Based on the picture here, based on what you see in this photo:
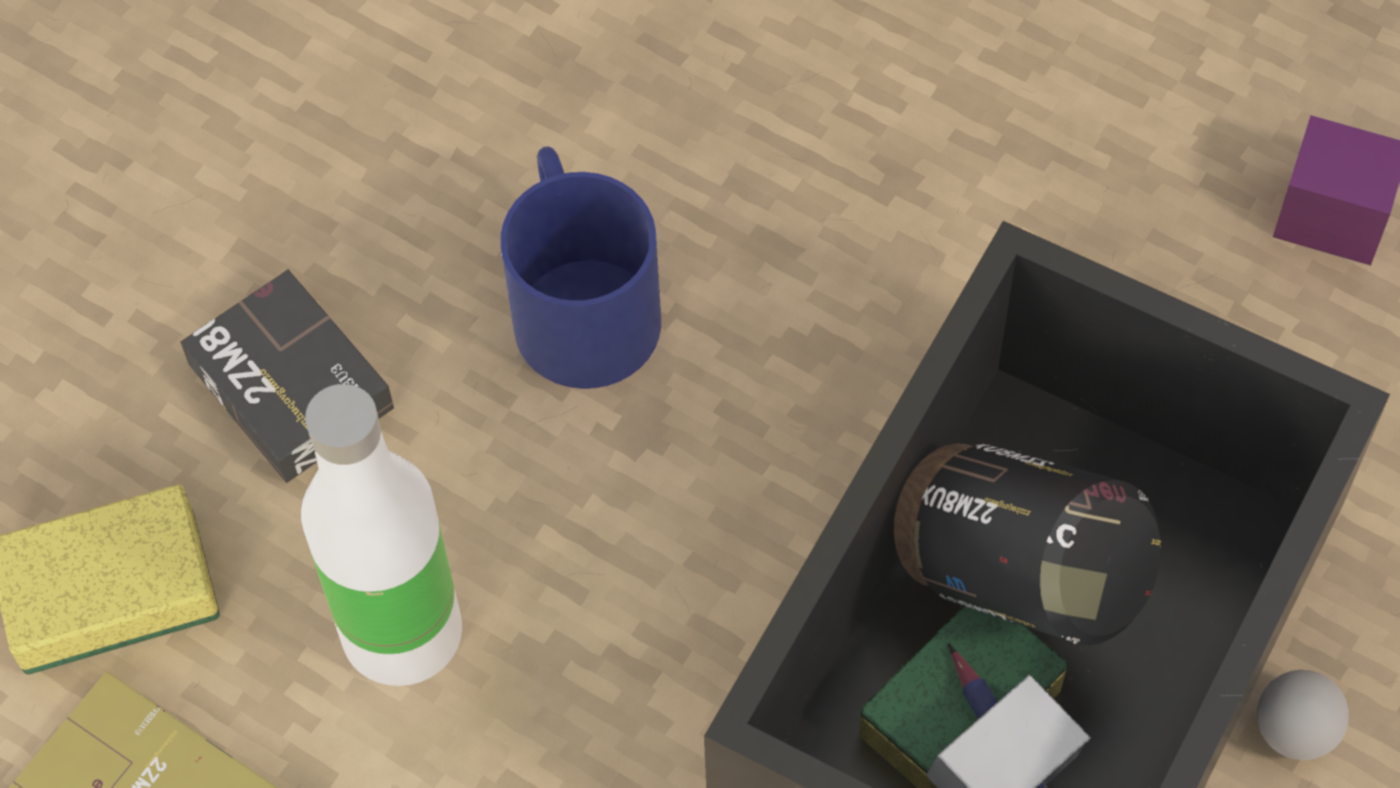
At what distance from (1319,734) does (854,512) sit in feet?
0.810

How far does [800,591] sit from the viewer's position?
127.9 centimetres

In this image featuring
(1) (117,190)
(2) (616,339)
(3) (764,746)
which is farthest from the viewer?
(1) (117,190)

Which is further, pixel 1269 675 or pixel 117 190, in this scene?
pixel 117 190

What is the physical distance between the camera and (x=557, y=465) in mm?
1444

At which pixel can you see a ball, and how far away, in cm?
[1302,714], 133.1 cm

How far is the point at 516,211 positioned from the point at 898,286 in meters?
0.212

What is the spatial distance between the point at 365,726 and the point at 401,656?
0.154ft

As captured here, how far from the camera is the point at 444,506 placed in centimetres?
143.5

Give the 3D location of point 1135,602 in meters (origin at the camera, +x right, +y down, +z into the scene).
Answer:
(0.199, 0.095, 1.298)

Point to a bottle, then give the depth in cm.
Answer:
(377, 545), 125.8 cm

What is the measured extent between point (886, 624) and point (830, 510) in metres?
0.069

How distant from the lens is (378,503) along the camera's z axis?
48.94 inches

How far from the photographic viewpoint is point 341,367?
1.442 metres

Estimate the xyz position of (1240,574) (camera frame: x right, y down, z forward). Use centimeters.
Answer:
(26.8, 8.9, 140.6)

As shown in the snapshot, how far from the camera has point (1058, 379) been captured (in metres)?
1.438

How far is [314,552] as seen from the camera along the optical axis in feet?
4.196

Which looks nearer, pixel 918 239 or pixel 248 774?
pixel 248 774

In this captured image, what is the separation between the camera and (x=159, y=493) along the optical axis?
4.615 feet
